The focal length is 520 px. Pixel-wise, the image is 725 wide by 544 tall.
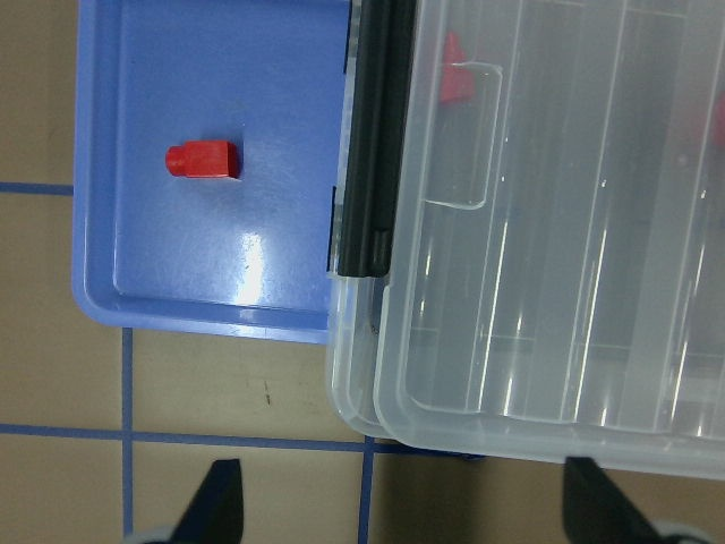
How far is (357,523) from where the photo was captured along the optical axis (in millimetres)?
530

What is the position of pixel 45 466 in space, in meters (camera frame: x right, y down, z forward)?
(-0.322, 0.195, 0.522)

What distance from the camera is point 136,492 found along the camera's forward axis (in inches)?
20.69

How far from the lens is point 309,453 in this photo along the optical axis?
520mm

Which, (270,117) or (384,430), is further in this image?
(270,117)

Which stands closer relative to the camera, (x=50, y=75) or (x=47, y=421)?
(x=50, y=75)

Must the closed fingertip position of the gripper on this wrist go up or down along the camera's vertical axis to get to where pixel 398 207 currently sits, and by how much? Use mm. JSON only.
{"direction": "up", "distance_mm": 97}

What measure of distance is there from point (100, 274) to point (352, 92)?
312mm

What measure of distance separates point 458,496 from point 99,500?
0.362 meters

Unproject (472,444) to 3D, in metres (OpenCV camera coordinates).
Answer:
(0.066, 0.109, 0.330)

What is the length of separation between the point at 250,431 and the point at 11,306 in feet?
0.845

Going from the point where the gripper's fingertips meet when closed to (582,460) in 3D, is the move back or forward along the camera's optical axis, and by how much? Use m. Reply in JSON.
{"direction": "back", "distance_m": 0.021}

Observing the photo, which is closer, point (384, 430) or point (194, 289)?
point (384, 430)

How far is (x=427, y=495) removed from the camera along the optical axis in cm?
52.6

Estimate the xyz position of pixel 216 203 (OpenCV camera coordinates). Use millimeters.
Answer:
(-139, -63, 485)

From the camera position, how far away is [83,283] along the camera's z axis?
1.543 ft

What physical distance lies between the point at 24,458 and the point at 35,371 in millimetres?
93

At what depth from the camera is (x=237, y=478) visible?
0.139 metres

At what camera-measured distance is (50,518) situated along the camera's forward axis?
529 mm

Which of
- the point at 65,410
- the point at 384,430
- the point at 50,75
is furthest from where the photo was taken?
the point at 65,410

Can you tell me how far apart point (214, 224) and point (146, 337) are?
0.419 feet

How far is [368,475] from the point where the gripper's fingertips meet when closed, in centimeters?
39.1

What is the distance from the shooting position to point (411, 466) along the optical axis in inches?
20.55

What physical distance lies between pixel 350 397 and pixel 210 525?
0.220 meters

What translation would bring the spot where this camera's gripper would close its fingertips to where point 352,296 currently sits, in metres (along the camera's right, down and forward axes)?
(-0.021, -0.043, 0.162)

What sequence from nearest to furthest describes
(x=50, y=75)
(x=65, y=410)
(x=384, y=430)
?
(x=384, y=430) → (x=50, y=75) → (x=65, y=410)

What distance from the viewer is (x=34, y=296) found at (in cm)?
49.8
